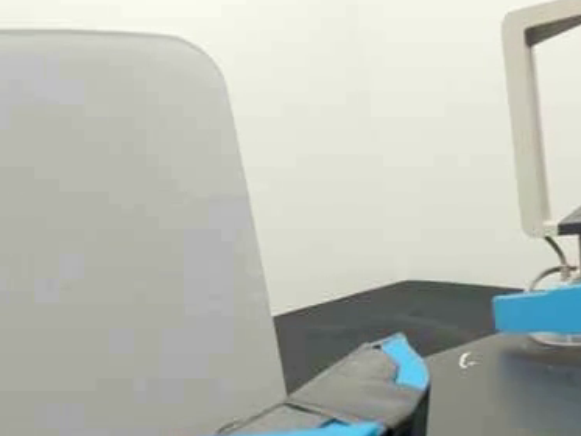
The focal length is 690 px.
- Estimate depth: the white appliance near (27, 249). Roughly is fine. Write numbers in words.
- thirty-four centimetres
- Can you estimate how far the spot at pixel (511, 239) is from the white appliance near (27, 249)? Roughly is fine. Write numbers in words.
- seventy-eight centimetres
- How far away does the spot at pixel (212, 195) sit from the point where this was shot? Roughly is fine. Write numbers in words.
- thirty-nine centimetres
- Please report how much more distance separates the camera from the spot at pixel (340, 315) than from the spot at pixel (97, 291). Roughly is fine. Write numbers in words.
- sixty-four centimetres
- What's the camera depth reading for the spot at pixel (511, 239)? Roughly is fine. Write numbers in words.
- ninety-nine centimetres
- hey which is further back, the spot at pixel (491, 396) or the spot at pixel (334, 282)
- the spot at pixel (334, 282)
